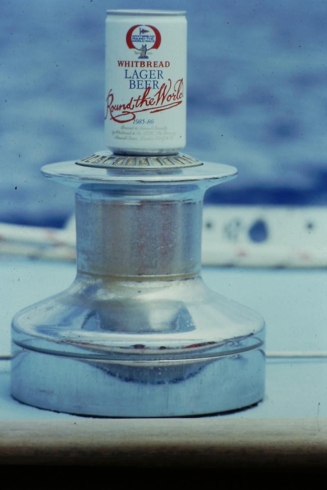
[INFO] camera range to the can top seen at (144, 12): 106.7 cm
[INFO] the chrome winch seen at (139, 302) camera range: 109.3 cm
[INFO] depth at the beer can seen at (145, 81): 107.7 cm
[INFO] depth of the red circle logo seen at (143, 39): 106.8 cm
[INFO] estimated depth of the point at (33, 348): 110.5 cm
[INFO] the point at (310, 397) z distance from camera: 113.2 cm
[INFO] range to the point at (204, 410): 109.2 cm
